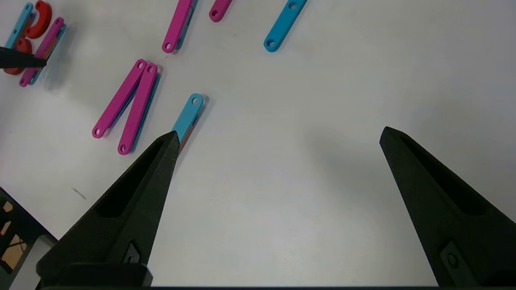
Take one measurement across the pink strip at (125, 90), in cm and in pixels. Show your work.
Real size ≈ 13.0 cm
Opposite edges: (95, 137), (145, 60)
Size in the image = √((145 - 95)² + (137 - 60)²) = 92 px
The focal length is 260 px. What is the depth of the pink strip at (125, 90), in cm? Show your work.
Depth = focal length · real size / size in the image = 260 · 13.0 / 92 = 36.7 cm
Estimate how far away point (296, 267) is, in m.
0.260
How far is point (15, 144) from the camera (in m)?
0.442
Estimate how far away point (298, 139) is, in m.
0.283
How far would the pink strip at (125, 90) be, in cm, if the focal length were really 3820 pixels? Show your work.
Depth = focal length · real size / size in the image = 3820 · 13.0 / 92 = 539.8 cm
